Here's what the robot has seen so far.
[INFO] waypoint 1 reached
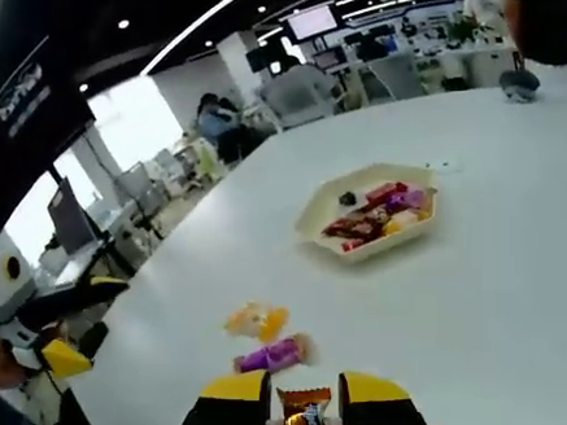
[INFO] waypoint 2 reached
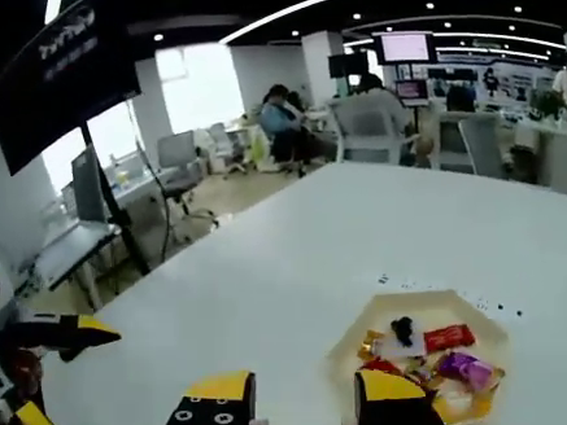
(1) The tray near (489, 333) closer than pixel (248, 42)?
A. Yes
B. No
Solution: A
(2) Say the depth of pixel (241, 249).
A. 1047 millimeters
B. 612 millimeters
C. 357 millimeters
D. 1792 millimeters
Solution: B
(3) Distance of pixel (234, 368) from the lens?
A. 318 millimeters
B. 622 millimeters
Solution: A
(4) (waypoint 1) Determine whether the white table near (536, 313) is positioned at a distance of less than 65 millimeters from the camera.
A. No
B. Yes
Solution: A
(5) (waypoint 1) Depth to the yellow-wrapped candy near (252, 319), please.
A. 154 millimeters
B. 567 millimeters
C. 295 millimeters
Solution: C
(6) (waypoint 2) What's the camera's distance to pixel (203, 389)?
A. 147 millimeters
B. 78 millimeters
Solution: B
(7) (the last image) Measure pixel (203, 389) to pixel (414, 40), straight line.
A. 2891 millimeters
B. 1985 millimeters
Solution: A
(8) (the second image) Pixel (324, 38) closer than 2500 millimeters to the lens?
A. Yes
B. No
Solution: B
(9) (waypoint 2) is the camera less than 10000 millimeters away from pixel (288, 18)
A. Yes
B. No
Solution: A
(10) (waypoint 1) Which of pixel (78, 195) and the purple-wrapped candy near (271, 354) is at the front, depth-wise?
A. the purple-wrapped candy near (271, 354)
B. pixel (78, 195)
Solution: A
